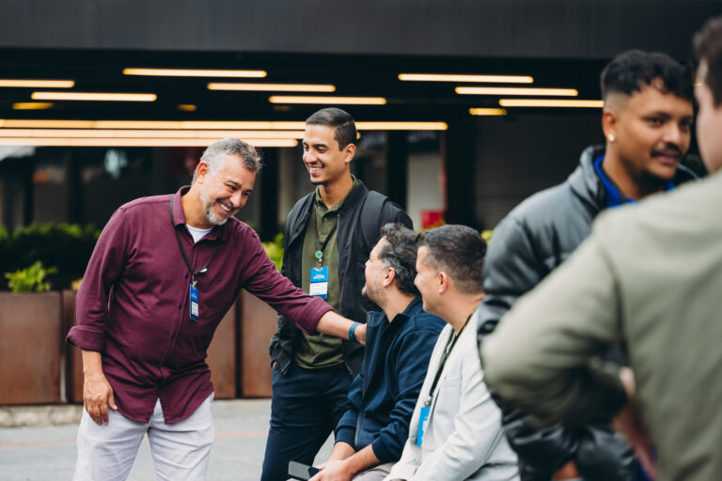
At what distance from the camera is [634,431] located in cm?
144

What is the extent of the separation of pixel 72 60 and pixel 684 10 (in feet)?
23.2

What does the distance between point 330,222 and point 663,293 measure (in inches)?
131

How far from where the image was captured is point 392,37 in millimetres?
9516

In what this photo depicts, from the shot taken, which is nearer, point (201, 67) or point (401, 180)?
point (201, 67)

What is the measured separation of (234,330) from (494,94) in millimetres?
6193

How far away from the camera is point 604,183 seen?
213 cm

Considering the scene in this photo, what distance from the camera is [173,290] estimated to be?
3.66m

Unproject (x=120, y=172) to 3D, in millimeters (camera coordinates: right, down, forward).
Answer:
(-7798, -2213, 28688)

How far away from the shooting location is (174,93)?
12406 mm

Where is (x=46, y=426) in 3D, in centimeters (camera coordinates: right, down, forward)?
(-276, 163, 776)

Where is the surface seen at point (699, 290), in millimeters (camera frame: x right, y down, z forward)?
(469, 70, 1224)

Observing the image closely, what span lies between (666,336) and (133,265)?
2.74 metres

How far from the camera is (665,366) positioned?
1.25 meters

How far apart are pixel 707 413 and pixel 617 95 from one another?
3.29ft

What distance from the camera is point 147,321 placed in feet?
11.9

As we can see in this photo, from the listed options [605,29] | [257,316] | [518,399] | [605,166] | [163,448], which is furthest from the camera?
[605,29]

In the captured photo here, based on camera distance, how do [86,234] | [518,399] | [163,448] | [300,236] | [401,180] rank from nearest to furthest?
[518,399] → [163,448] → [300,236] → [86,234] → [401,180]

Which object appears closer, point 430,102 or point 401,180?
point 430,102

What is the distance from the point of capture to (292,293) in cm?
412

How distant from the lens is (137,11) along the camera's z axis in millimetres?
9031

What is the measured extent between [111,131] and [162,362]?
11558 mm

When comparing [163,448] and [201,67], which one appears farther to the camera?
[201,67]
